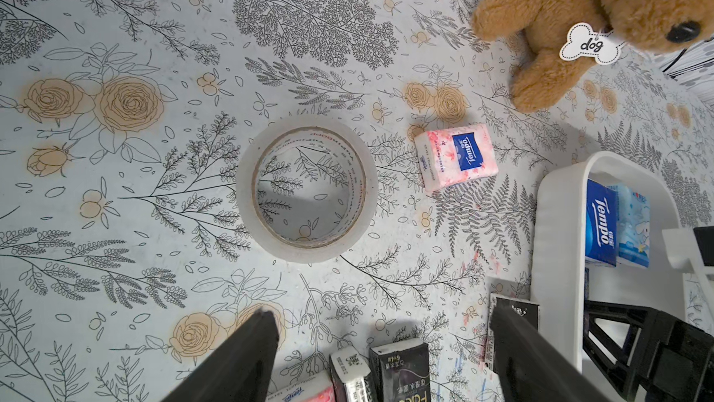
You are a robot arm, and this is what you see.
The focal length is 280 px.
Q1. Quick one: tapping the pink packet at (454, 150) to move it farther from the tape roll at (306, 173). left or right side, as seen in the image?
A1. left

Q2. Which direction, right or left, in the camera's frame, would you tell someone to slide the gripper so it sits level with the tape roll at (306, 173) side to side?
A2. left

